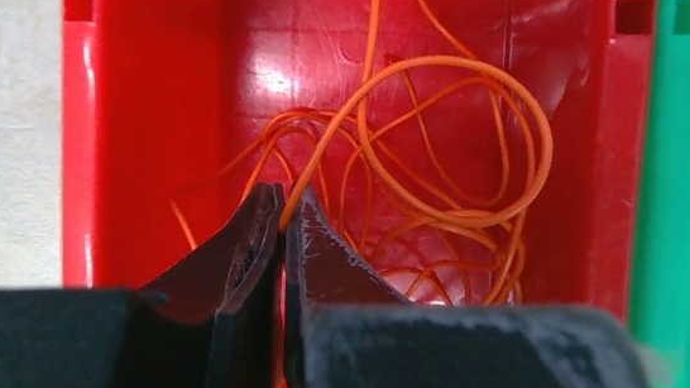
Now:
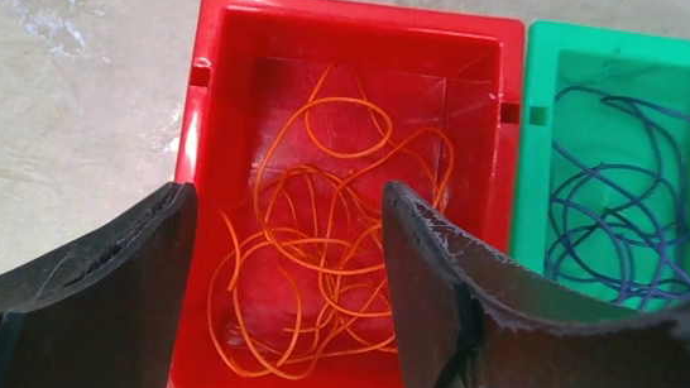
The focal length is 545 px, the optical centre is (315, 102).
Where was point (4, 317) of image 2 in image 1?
on the gripper
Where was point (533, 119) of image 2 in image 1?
[683, 23]
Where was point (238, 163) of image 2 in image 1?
[212, 117]
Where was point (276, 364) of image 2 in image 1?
out of view
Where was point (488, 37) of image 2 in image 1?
out of view
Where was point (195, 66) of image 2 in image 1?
out of view
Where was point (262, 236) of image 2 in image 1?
hidden
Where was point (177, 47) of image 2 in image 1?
out of view
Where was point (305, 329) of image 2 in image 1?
hidden
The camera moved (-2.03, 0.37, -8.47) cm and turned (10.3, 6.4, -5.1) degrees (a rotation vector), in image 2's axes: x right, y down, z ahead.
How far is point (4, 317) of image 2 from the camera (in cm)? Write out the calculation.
Match in image 1: it moves with the camera, so can't triangulate
Depth by eye ~ 5.7 cm
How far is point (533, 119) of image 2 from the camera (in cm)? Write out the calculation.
Match in image 1: (683, 23)
Lens distortion: small
Corrected for the turn = (683, 23) rotated by (-10.3, -6.4, 5.1) degrees = (600, 152)
Parallax in x = 600 - 533 = 67 px
Pixels from centre = 600 - 315 = 285 px
Depth = (focal length * move right - pixels from centre * move ahead) / parallax = (545 * (-2.03) - 285 * (-8.47)) / 67 = (-1106.35 - (-2413.95)) / 67 = 1307.6 / 67 = 19.5 cm
